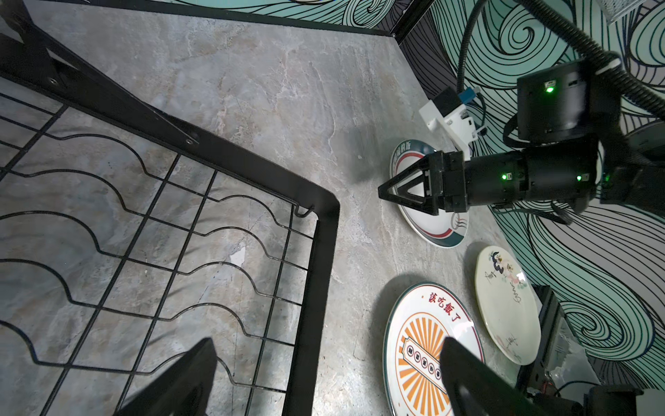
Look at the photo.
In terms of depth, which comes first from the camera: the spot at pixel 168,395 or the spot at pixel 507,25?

The spot at pixel 168,395.

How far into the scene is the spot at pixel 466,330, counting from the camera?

~0.365 meters.

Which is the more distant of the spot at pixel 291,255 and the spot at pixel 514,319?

The spot at pixel 514,319.

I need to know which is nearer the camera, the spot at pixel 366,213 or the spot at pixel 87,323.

The spot at pixel 87,323.

